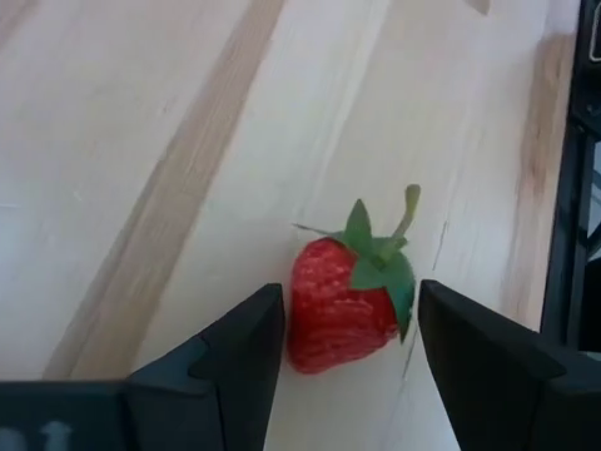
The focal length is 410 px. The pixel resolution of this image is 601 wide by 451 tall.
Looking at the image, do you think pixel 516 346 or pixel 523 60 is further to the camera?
pixel 523 60

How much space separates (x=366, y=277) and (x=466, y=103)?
0.321ft

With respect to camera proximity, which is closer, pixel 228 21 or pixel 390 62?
pixel 228 21

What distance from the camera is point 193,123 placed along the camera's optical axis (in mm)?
114

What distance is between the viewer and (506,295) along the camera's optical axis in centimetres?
14.4

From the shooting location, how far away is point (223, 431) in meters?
0.061

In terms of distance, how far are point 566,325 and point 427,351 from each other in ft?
0.300

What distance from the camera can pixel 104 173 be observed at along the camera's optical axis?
0.102m

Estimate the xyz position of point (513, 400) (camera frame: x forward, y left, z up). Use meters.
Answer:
(0.062, -0.033, -0.027)

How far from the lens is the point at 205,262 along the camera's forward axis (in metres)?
0.106

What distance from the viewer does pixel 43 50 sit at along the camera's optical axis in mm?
103

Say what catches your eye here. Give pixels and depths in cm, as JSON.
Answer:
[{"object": "strawberry", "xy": [347, 305], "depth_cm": 9.8}]

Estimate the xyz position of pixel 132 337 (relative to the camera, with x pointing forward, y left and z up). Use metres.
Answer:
(0.096, 0.040, -0.026)

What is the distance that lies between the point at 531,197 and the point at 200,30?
0.138m

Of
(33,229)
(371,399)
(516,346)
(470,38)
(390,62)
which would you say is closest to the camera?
(516,346)

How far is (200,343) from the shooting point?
0.234 ft

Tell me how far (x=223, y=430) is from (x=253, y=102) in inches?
3.61

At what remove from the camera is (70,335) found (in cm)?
9.2
